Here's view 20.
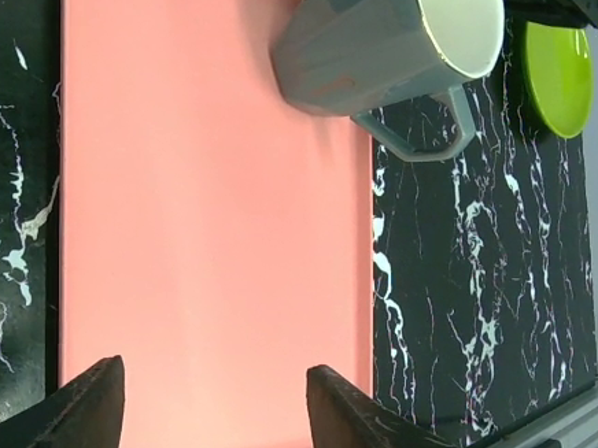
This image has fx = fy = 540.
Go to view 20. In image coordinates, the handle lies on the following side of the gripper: right.
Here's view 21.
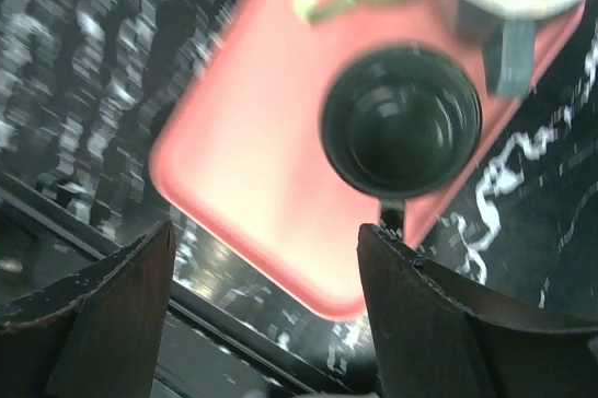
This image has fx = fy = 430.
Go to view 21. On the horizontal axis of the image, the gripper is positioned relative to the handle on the left.
